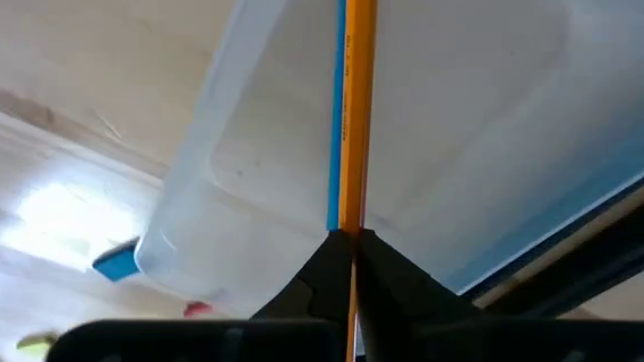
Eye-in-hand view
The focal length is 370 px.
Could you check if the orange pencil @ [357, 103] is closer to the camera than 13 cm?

yes

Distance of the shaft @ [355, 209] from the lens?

about 9.8 cm

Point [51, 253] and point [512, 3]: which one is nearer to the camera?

point [512, 3]

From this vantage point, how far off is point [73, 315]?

about 32.7 cm

